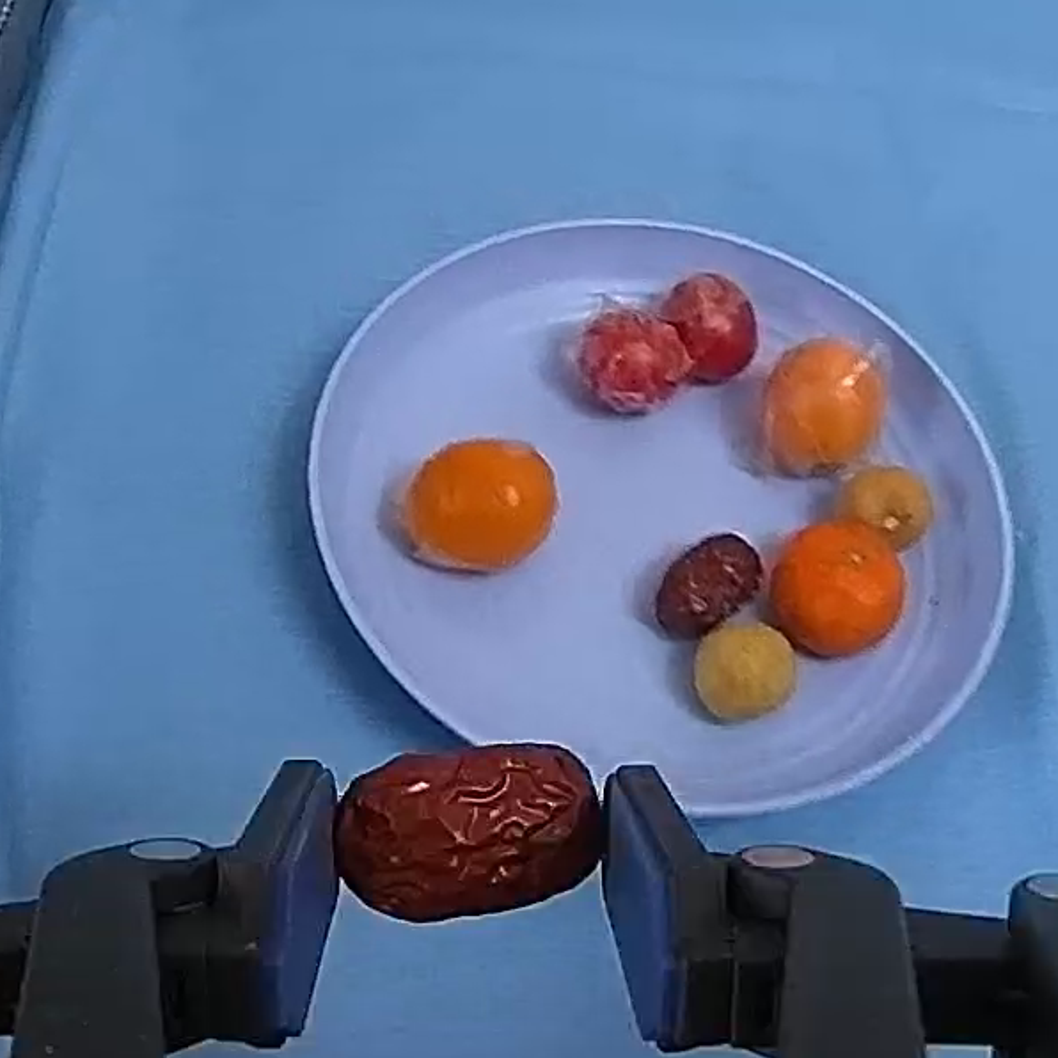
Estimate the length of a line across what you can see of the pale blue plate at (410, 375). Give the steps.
Actual size ≈ 19.6 cm
Opposite edges: (320, 394), (1006, 622)
Apparent size = √((1006 − 320)² + (622 − 394)²) = 723 px
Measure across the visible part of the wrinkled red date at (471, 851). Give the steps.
Actual size ≈ 1.9 cm
Opposite edges: (461, 749), (478, 917)
Apparent size = √((478 − 461)² + (917 − 749)²) = 169 px
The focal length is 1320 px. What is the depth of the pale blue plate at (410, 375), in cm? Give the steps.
Depth = focal length × actual size / apparent size = 1320 × 19.6 / 723 = 35.8 cm
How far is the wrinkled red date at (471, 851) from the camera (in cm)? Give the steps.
Depth = focal length × actual size / apparent size = 1320 × 1.9 / 169 = 14.8 cm
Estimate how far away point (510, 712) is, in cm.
32.9
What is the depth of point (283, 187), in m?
0.44
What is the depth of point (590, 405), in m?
0.39
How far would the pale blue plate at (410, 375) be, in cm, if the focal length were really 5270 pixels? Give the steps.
Depth = focal length × actual size / apparent size = 5270 × 19.6 / 723 = 142.9 cm
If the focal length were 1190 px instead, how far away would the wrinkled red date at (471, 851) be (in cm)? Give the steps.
Depth = focal length × actual size / apparent size = 1190 × 1.9 / 169 = 13.4 cm
